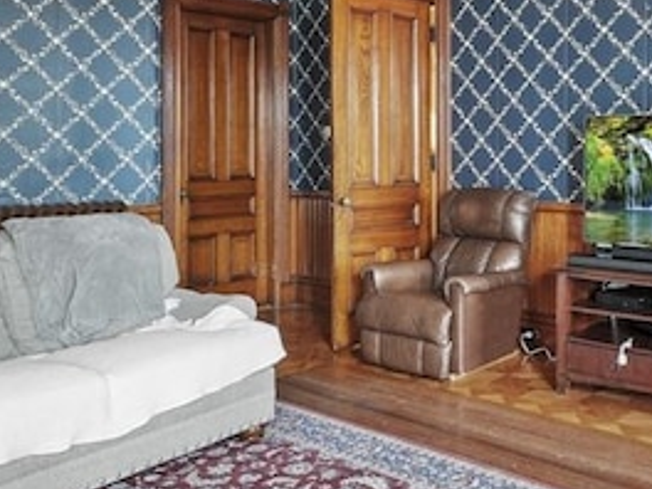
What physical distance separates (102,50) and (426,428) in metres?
2.77

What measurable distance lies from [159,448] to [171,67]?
2975 mm

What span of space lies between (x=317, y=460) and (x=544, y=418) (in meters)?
1.05

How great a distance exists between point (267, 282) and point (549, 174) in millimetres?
2683

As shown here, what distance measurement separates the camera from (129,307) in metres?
3.56

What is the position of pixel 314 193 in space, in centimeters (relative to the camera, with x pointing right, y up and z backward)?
(-6, 40, -630)

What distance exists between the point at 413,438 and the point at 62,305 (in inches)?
58.5

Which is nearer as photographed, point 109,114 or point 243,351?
point 243,351

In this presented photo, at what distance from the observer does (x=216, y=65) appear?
240 inches

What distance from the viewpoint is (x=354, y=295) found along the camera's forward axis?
4.95 m

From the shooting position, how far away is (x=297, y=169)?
641 centimetres

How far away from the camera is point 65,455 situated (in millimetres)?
2929

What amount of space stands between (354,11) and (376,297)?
1.68 metres

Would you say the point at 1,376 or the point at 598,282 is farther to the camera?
the point at 598,282

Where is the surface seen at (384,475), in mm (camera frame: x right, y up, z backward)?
(230, -831, -3062)

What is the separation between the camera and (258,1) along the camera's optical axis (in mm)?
6031

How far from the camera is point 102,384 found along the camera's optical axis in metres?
2.97

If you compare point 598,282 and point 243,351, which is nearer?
point 243,351

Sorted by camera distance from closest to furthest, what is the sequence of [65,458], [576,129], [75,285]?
[65,458] < [75,285] < [576,129]

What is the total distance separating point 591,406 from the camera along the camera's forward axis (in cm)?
372

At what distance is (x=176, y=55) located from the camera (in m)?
5.56

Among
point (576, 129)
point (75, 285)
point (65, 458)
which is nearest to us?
point (65, 458)

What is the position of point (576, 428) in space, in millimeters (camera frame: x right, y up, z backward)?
(1081, -792, -3431)
